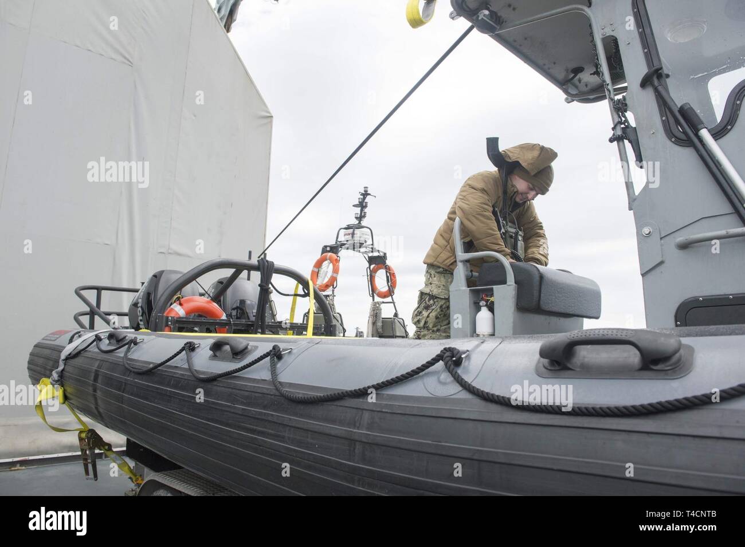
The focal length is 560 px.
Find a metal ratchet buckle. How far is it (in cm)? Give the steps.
Position in the image: (90, 449)
Edge pixels: (90, 479), (91, 429)
Size in pixels = √((91 - 90)² + (479 - 429)²) = 50 px
True size ≈ 26.1 cm
Distance = focal length · true size / size in pixels = 560 · 26.1 / 50 = 292.3 cm
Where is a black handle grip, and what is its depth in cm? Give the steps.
Position in the image: (637, 338)
Edge pixels: (541, 345), (680, 347)
Size in pixels = √((680 - 541)² + (347 - 345)²) = 139 px
True size ≈ 29.5 cm
Distance = focal length · true size / size in pixels = 560 · 29.5 / 139 = 118.8 cm
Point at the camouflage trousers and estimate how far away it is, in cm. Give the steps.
Position in the image: (434, 305)
Edge pixels: (428, 339), (438, 266)
Size in pixels = √((438 - 428)² + (339 - 266)²) = 74 px
True size ≈ 35.3 cm
Distance = focal length · true size / size in pixels = 560 · 35.3 / 74 = 267.1 cm
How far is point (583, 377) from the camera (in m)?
1.241
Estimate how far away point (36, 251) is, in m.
4.161
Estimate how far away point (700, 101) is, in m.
1.801
